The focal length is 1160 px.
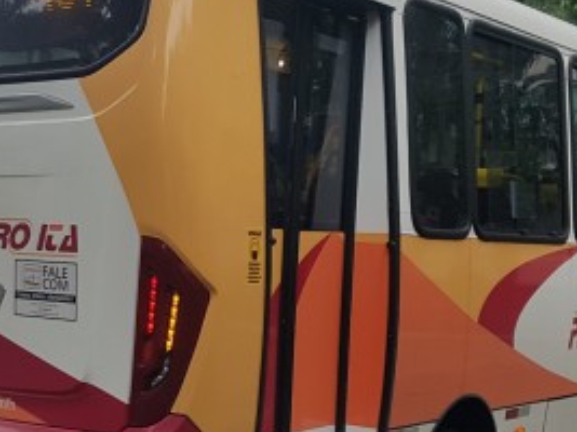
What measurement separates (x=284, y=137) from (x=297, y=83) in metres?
0.25

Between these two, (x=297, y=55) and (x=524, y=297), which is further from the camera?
(x=524, y=297)

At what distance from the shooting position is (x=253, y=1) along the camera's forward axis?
454cm

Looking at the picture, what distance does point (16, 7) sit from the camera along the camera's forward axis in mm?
4788

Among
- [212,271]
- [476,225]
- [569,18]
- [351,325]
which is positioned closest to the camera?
[212,271]

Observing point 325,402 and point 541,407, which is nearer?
point 325,402

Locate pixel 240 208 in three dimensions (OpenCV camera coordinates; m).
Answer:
(-0.18, -0.03, 4.37)

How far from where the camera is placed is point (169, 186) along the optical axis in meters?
4.19

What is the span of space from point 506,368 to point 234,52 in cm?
272

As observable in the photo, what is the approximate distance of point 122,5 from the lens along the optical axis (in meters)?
4.45

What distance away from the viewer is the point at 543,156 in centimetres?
675

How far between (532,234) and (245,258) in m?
2.69

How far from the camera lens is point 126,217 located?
4.26 m

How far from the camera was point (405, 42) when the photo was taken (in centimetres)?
546

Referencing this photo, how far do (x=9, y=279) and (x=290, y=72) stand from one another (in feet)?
4.70

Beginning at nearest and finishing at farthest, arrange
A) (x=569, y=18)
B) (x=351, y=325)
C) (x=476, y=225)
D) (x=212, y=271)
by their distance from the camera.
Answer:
(x=212, y=271) < (x=351, y=325) < (x=476, y=225) < (x=569, y=18)

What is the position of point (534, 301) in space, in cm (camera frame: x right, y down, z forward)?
(137, 48, 659)

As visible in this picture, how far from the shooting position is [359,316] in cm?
511

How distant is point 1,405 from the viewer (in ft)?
14.9

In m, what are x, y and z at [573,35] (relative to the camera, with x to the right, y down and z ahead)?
(1.71, -1.09, 7.21)

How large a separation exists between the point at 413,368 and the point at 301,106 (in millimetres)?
1416

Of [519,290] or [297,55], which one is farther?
[519,290]

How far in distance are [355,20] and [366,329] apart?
1373 mm
